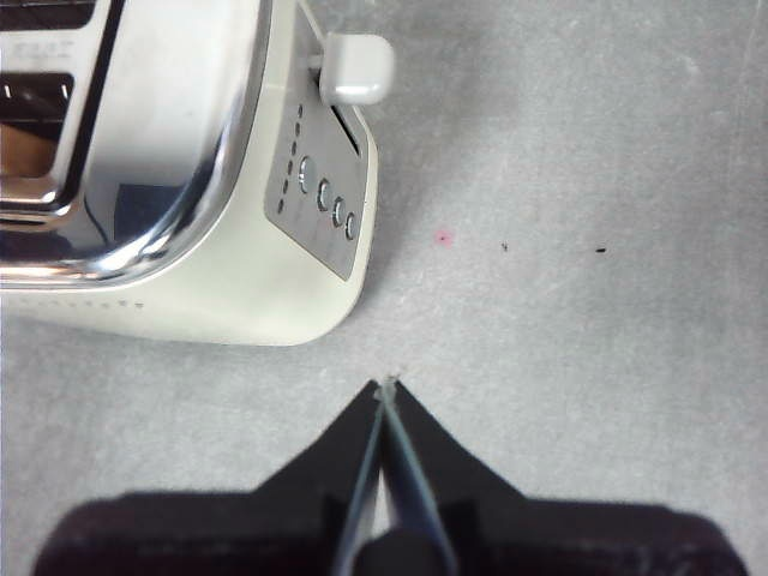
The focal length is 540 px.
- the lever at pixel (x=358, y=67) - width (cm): 3
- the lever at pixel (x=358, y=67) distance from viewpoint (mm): 212
